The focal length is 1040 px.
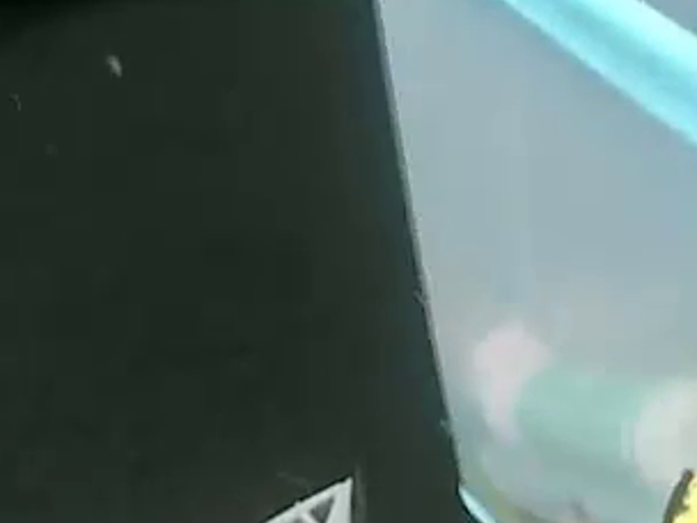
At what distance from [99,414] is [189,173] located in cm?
12.6

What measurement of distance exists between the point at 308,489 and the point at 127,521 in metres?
0.055

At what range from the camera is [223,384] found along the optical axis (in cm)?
36.1

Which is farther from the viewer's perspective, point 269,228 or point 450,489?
point 269,228

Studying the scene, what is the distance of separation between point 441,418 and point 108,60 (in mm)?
264

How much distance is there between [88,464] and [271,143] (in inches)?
6.67

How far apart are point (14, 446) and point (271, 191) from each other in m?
0.143

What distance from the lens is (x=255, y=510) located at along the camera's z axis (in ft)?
1.059

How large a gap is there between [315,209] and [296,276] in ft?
0.125

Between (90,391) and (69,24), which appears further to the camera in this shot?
(69,24)

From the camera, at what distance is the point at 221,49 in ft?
1.678

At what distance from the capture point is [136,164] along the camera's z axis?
0.454 m

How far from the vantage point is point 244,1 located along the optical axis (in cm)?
54.2

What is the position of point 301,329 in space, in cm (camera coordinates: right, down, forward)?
(-1.7, 2.4, 37.7)

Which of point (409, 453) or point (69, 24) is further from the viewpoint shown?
point (69, 24)

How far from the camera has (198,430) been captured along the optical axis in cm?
34.8

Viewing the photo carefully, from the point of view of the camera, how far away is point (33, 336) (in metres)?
0.387

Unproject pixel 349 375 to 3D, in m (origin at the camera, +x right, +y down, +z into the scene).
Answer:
(0.000, 0.039, 0.359)

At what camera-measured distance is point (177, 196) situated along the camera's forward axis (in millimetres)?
436

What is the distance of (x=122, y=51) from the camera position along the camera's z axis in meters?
0.515

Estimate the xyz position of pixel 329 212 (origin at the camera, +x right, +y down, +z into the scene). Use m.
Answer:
(-0.008, -0.020, 0.422)
